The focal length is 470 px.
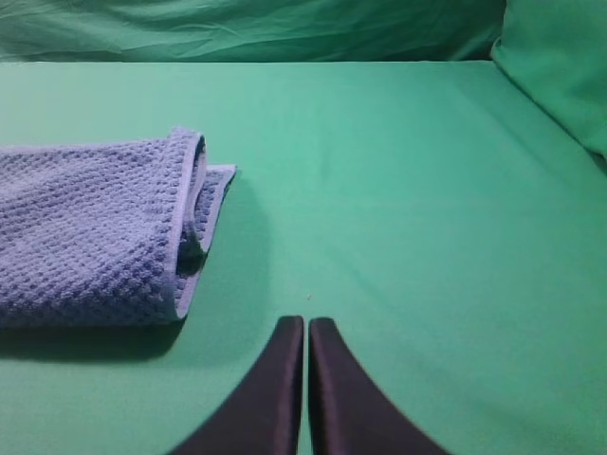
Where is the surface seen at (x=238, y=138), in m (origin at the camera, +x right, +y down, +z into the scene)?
(-0.068, -0.080, 0.489)

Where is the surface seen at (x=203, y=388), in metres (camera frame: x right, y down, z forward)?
(-0.055, 0.094, 0.256)

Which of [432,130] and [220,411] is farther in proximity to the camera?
[432,130]

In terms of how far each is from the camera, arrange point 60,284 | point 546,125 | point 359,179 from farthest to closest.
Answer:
1. point 546,125
2. point 359,179
3. point 60,284

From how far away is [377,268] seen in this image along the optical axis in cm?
32.6

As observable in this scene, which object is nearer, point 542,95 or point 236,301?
point 236,301

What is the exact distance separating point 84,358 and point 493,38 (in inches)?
25.30

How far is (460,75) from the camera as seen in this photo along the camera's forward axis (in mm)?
604

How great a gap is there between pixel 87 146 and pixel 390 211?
0.258 m

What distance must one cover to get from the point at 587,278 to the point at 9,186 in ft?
1.400

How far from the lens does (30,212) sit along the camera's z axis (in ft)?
1.111

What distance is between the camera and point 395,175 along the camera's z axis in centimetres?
42.0

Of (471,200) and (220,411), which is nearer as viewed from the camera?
(220,411)

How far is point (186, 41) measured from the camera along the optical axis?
703mm

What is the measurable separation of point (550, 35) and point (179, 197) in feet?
1.438

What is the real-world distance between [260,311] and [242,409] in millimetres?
225

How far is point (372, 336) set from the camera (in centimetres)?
27.9

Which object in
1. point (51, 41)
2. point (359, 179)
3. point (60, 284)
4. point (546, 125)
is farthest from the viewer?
point (51, 41)

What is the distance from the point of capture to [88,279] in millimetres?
274

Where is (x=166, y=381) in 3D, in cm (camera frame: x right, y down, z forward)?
(-7.6, 9.2, 26.0)

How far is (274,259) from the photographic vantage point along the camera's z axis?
33.7 centimetres

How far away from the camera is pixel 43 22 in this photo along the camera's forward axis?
715mm

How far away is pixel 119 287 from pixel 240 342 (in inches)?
3.03
